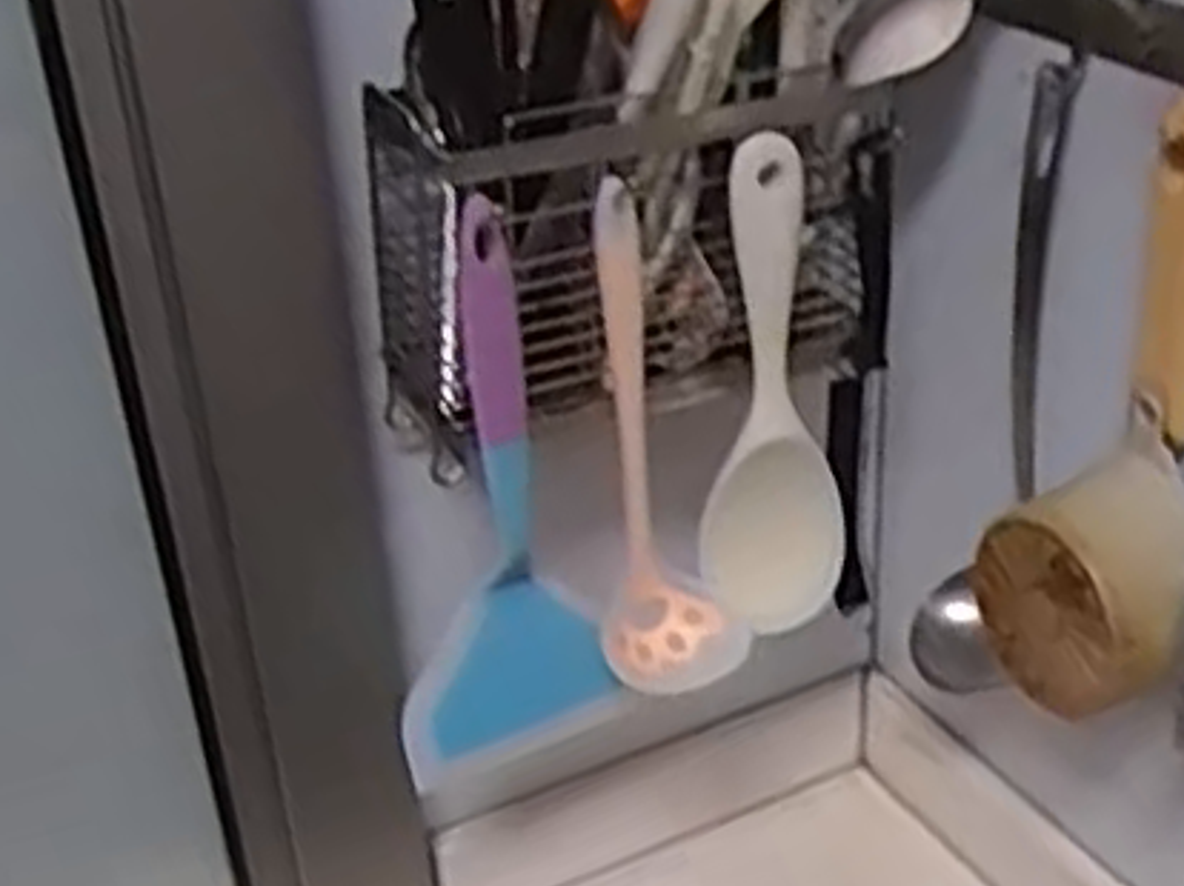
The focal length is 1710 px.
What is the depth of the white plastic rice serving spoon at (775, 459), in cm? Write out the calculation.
Edges: (771, 131), (771, 636)
True size parallel to the image plane: about 20.9 cm
Apparent size = 636 - 131 = 505 px
Distance from the camera = focal length * true size / apparent size = 1710 * 20.9 / 505 = 70.8 cm
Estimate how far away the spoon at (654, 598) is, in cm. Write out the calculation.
Edges: (602, 179), (735, 671)
True size parallel to the image plane: about 20.4 cm
Apparent size = sqrt((735 - 602)^2 + (671 - 179)^2) = 510 px
Distance from the camera = focal length * true size / apparent size = 1710 * 20.4 / 510 = 68.4 cm
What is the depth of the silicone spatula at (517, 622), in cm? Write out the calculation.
Edges: (460, 205), (585, 718)
True size parallel to the image plane: about 21.1 cm
Apparent size = sqrt((585 - 460)^2 + (718 - 205)^2) = 528 px
Distance from the camera = focal length * true size / apparent size = 1710 * 21.1 / 528 = 68.3 cm
